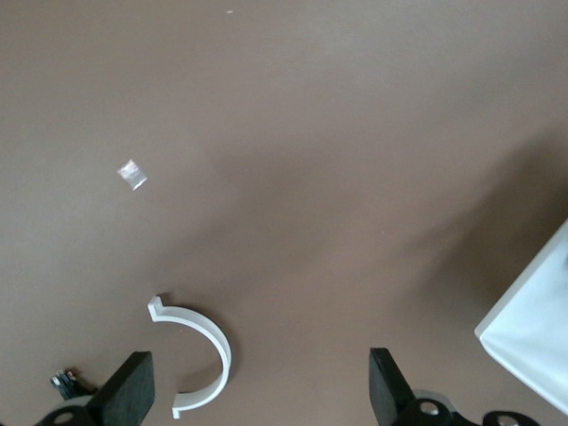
How distant is the white curved clip seen at (225, 353) from pixel (333, 318)? Answer in mm. A rough figure will do. Answer in a sentence.

It comes to 155 millimeters.

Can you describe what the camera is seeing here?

A white C-shaped piece lies on a plain brownish surface, with a small shiny scrap further up on the left. Two black gripper fingers come in from the bottom edge, and part of a white, straight-edged object shows at the right. A small dark item sits by the left finger, and soft shadows fall across the surface.

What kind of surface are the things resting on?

A smooth, brownish-grey flat surface

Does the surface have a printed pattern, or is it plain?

It is plain, with only soft shadows and a few tiny specks on it.

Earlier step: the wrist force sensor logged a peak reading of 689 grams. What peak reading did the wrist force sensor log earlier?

689 grams

